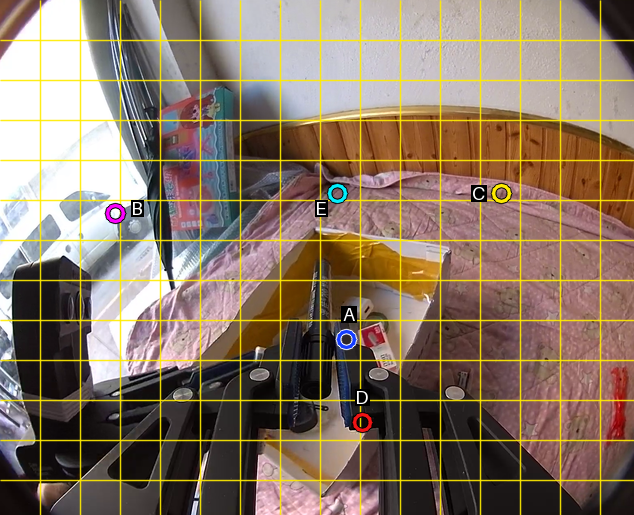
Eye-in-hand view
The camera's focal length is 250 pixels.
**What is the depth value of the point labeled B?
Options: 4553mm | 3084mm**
3084mm

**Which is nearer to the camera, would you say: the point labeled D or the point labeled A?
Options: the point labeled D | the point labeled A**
the point labeled D

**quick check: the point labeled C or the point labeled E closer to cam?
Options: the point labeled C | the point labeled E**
the point labeled C

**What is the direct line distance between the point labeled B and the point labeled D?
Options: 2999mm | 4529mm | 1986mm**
4529mm

